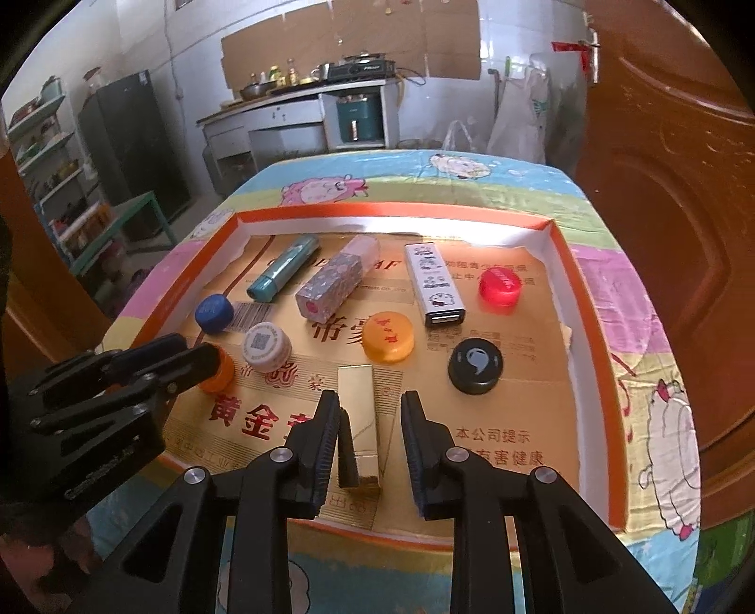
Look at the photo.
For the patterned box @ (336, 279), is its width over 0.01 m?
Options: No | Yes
Yes
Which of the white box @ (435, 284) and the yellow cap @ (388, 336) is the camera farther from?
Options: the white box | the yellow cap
the white box
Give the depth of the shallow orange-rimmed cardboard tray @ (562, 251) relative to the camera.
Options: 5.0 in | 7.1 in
7.1 in
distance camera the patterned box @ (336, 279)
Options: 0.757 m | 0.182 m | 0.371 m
0.182 m
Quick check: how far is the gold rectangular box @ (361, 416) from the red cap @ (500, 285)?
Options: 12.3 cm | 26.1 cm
12.3 cm
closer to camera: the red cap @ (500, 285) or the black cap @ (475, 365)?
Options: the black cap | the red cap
the black cap
